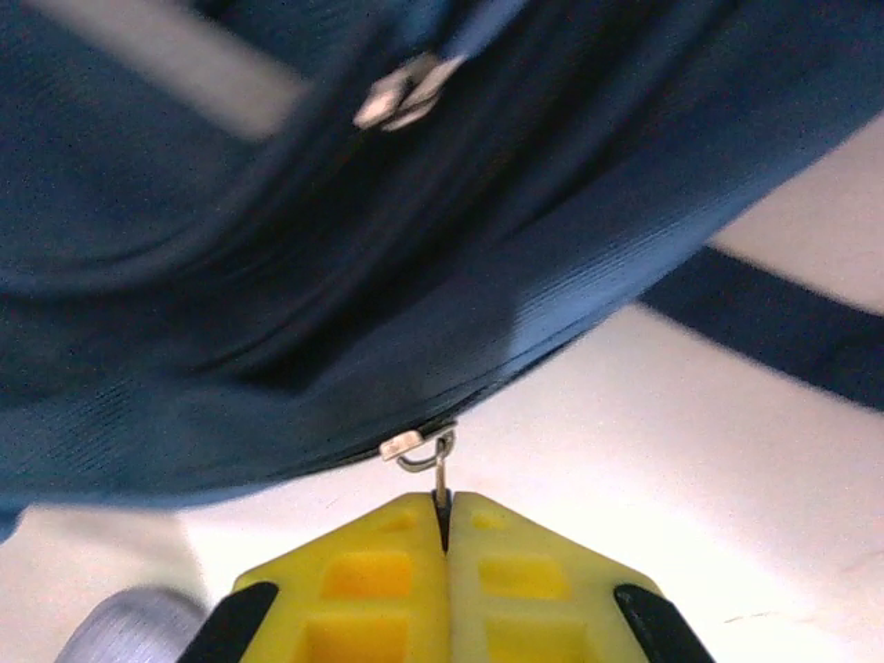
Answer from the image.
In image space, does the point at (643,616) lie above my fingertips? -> no
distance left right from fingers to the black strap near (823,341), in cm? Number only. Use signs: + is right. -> 9.7
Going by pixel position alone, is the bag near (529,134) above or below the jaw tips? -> above
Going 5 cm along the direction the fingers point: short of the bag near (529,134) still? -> yes
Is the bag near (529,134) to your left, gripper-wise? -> no
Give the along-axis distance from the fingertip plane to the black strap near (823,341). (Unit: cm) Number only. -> 5.5
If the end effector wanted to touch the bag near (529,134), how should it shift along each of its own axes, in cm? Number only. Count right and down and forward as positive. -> (2.0, -5.6, 6.9)
